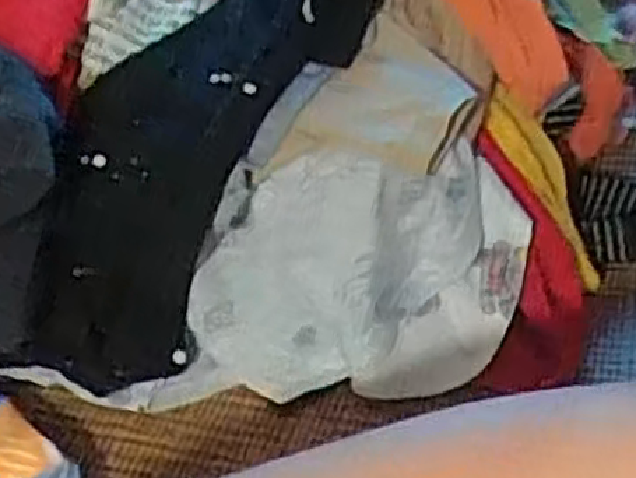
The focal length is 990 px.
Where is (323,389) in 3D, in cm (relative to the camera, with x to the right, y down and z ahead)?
(0.3, 8.1, 53.2)

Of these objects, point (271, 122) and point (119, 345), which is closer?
point (271, 122)

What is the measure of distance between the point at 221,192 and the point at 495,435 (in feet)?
0.791

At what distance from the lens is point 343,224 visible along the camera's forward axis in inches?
19.57

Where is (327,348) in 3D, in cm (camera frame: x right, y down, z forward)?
(0.5, 5.8, 52.5)

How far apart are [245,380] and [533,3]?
0.250 metres

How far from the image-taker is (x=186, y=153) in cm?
50.1

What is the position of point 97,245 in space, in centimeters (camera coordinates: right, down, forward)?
(-11.6, 0.4, 52.8)

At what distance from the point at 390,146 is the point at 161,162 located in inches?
4.60

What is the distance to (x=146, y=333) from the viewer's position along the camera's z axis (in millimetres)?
541

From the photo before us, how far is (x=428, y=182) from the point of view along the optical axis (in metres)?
0.489

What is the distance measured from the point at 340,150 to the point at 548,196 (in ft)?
0.416

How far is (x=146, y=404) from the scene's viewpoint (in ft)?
1.768

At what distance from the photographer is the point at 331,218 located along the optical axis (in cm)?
49.7

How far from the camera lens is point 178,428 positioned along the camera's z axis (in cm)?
52.5

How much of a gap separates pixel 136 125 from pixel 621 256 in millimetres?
293

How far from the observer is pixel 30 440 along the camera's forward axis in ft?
1.619

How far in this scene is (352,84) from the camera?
489 millimetres

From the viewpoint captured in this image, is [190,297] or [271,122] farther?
[190,297]

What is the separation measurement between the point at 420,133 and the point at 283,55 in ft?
0.264
